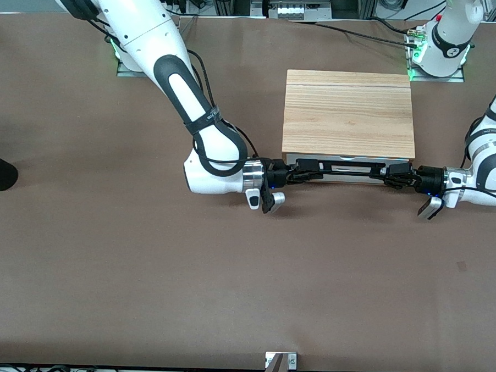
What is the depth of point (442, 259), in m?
1.052
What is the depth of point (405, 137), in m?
0.944
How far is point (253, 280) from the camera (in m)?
1.035
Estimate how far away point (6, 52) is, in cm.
129.5
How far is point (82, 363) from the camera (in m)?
0.963
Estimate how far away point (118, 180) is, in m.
1.139
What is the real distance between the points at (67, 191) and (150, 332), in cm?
52.2
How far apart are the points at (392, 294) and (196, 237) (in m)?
0.597
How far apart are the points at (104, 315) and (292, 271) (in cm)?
54.2
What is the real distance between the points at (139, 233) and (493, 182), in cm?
97.3
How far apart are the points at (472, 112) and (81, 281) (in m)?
1.340
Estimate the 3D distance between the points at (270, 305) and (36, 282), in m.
0.684
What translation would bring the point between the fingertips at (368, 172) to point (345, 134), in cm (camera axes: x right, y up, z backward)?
-6.7, 10.0, 2.1
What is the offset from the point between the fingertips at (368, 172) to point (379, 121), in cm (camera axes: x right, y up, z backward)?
2.8, 13.8, 0.9
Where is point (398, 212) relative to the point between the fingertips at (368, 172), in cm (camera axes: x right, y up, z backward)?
12.3, -11.2, -13.2
